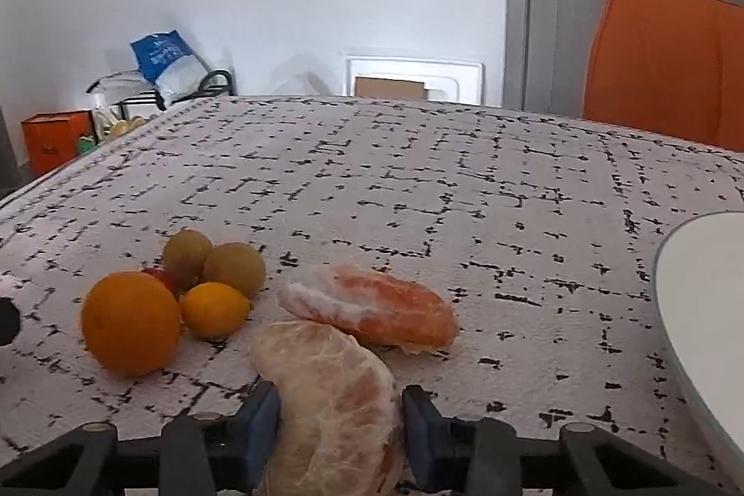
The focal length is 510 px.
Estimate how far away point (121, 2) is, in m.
1.80
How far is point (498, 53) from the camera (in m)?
1.49
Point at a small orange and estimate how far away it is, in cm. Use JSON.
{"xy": [129, 312], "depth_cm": 17.6}
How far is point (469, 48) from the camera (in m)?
1.51
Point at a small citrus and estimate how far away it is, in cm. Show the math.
Pixel: (216, 310)
Edge pixels: (190, 327), (239, 290)
Apparent span = √((239 − 190)² + (327 − 290)²) = 61 px
Physical span ≈ 2.6 cm
Distance from the camera = focal length × physical span ÷ apparent span = 510 × 2.6 ÷ 61 = 21.7 cm
